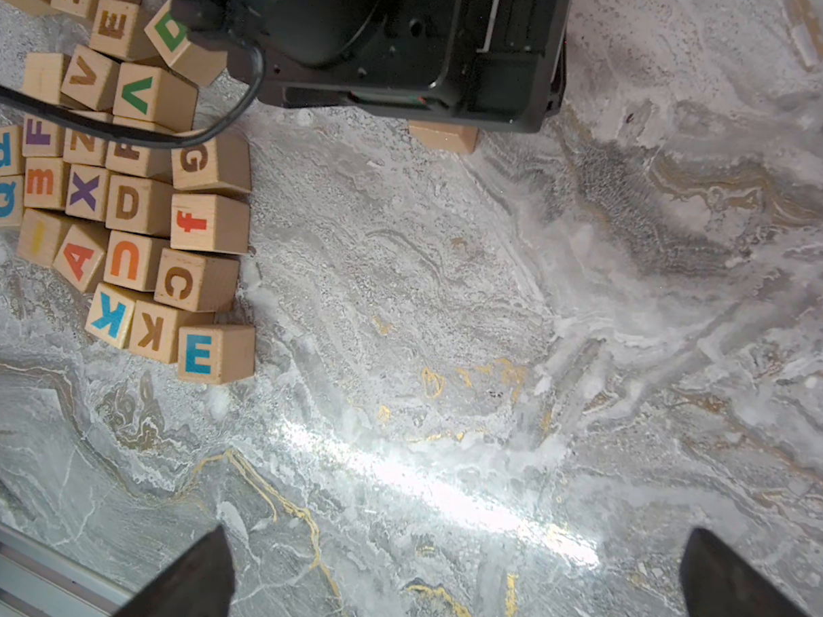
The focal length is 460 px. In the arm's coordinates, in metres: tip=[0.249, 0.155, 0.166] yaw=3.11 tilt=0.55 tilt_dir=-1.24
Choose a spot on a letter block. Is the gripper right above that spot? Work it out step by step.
Letter block: at (198, 280)
Going straight down, the gripper lands at: (512, 412)
Gap right in the image: about -0.174 m
Gap up in the image: about 0.066 m
Image right, in the arm's axes = (cos(yaw), sin(yaw)) = (cos(3.11), sin(3.11)) = (-1.000, 0.032)
Image up, in the arm's axes = (-sin(yaw), cos(yaw)) = (-0.032, -1.000)
Move = gap right * image right + gap up * image up = -0.174 * (-1.000, 0.032) + 0.066 * (-0.032, -1.000) = (0.172, -0.072) m
Goal = tip + move = (0.249, 0.155) + (0.172, -0.072) = (0.421, 0.083) m
Length of the move = sqrt(0.172^2 + (-0.072)^2) = 0.186 m
Lined up (within 0.02 m)? 0.186 >= 0.02, so no
